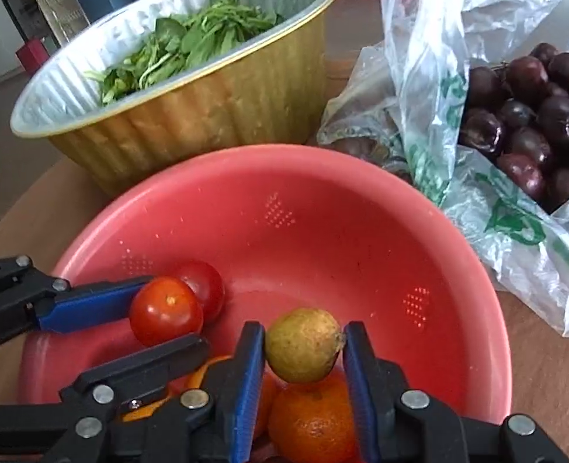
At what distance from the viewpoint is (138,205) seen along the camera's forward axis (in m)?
0.17

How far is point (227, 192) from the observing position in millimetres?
169

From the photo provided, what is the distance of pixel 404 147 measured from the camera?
0.492 feet

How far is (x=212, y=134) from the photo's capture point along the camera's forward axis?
0.18 meters

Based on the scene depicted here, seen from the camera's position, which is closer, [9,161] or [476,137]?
[476,137]

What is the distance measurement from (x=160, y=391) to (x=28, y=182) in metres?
1.67

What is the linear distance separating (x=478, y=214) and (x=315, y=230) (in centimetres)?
7.4

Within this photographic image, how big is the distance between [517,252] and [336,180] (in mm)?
82

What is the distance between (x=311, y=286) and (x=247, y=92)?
0.10m

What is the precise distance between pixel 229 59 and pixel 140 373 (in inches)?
5.05

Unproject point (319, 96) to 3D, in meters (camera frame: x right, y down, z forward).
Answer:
(0.022, -0.089, 0.224)

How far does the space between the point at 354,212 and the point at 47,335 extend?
151 millimetres

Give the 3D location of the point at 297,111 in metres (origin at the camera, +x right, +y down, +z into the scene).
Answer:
(0.007, -0.072, 0.207)

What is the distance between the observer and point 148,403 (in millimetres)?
110

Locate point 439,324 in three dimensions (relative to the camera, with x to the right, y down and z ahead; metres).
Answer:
(0.055, 0.033, 0.115)

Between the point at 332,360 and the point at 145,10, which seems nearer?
the point at 332,360

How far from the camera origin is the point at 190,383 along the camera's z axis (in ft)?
0.43

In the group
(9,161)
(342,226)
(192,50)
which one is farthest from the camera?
(9,161)

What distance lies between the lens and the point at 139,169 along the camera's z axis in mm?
184

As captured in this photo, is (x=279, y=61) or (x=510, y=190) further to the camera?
(x=279, y=61)

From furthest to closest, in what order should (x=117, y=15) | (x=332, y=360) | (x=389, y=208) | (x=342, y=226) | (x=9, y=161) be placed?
(x=9, y=161) > (x=117, y=15) > (x=342, y=226) > (x=389, y=208) > (x=332, y=360)

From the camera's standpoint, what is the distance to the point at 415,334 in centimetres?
13.2

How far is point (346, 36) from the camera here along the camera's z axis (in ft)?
4.16
